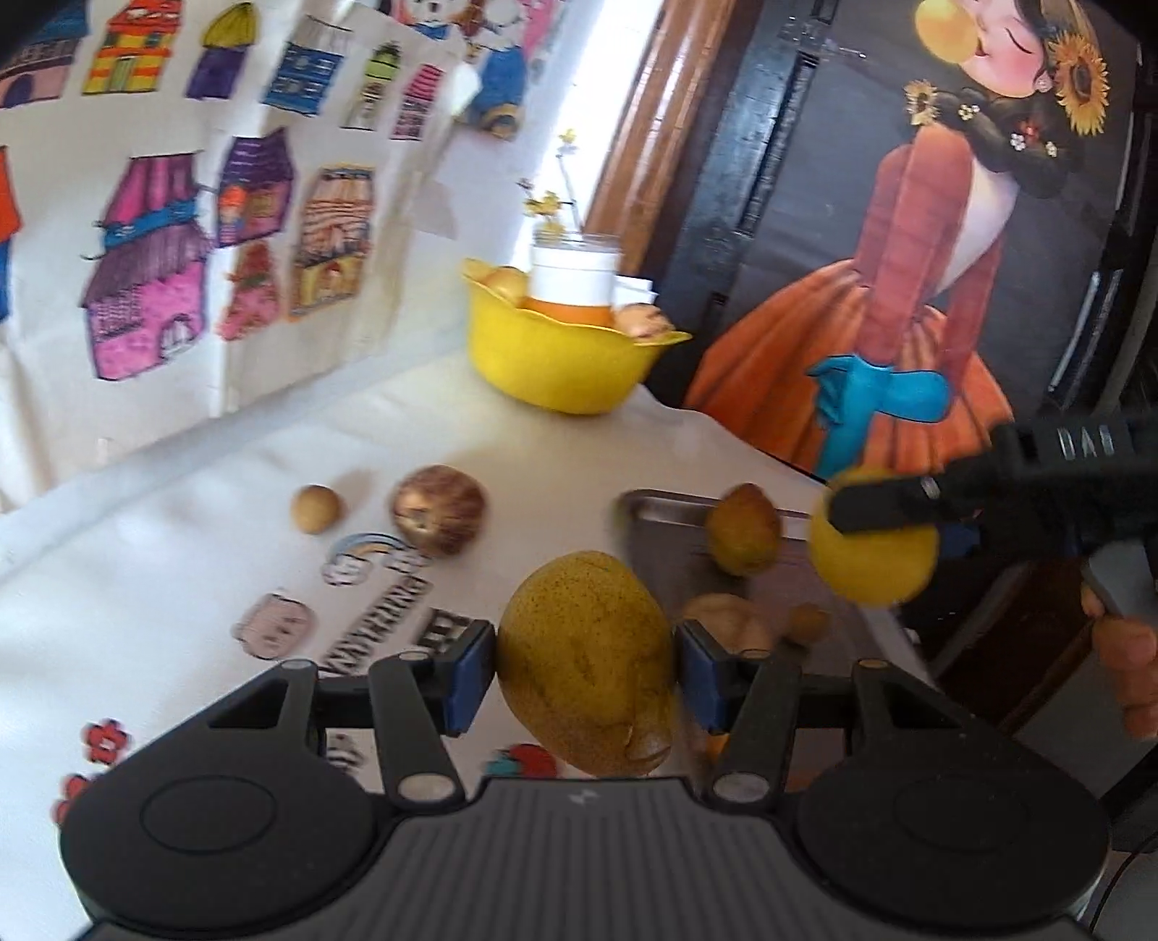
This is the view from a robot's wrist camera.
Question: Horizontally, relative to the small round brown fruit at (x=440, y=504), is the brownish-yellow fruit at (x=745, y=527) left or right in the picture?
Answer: right

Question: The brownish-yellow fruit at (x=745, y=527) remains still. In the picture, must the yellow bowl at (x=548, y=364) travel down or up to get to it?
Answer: down

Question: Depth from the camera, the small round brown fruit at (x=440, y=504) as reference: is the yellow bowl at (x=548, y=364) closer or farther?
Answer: farther

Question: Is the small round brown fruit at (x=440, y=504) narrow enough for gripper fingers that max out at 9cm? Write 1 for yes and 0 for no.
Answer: 1

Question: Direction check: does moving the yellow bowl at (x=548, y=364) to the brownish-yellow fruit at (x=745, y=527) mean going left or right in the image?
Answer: right

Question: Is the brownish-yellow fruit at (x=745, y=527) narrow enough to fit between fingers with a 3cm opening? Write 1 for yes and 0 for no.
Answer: 0

